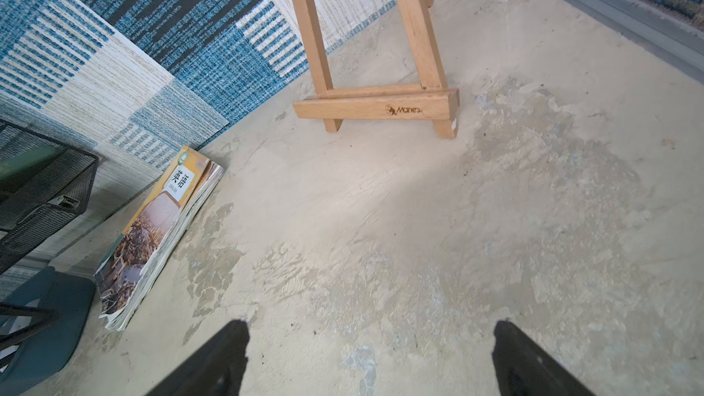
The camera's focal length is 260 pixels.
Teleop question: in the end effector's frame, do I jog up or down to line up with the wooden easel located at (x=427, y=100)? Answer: up
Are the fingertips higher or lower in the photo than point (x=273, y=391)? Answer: higher
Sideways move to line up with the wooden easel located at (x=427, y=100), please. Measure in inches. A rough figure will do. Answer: right by 2 in
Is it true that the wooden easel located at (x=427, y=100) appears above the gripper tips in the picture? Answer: yes
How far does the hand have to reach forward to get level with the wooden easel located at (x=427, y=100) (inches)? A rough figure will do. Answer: about 7 in
